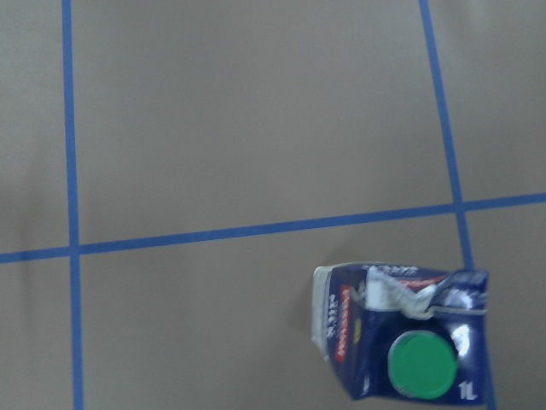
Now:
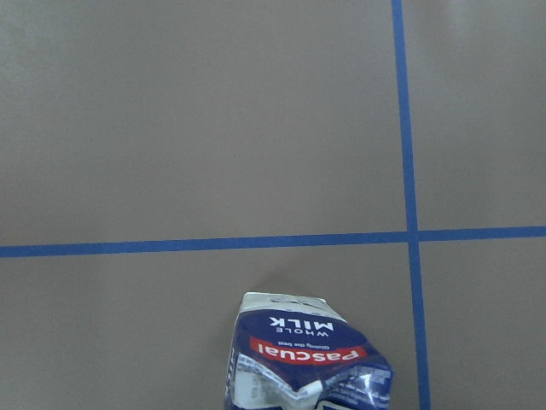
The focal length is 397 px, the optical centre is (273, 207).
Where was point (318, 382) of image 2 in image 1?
[432, 286]
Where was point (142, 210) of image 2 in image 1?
[217, 202]
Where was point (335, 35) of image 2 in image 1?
[372, 38]
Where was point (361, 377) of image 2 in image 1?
[462, 282]
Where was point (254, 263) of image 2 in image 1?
[320, 241]
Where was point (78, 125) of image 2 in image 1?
[157, 133]
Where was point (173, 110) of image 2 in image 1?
[237, 114]
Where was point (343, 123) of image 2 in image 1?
[387, 113]
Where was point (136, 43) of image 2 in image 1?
[201, 60]
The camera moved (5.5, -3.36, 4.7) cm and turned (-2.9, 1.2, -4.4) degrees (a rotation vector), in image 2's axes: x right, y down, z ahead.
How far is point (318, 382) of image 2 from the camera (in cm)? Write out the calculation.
In image 1: (432, 286)
Lens distortion: small
Without the rotation = (432, 286) rotated by (2.9, -1.2, 4.4) degrees = (415, 276)
Parallax in y = 276 - 382 = -106 px
Pixels from centre = 276 - 207 = 69 px
Depth = (focal length · move down - pixels from centre · move ahead) / parallax = (397 · (-3.36) - 69 · 4.7) / (-106) = (-1333.92 - 324.3) / (-106) = -1658.22 / (-106) = 15.6 cm
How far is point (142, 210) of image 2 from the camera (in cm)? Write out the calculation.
In image 1: (217, 202)
Lens distortion: small
Without the rotation = (217, 202) rotated by (2.9, -1.2, 4.4) degrees = (210, 177)
Parallax in x = 210 - 142 = 68 px
Pixels from centre = 210 - 273 = -63 px
Depth = (focal length · move right - pixels from centre · move ahead) / parallax = (397 · 5.5 - (-63) · 4.7) / 68 = (2183.5 - (-296.1)) / 68 = 2479.6 / 68 = 36.5 cm
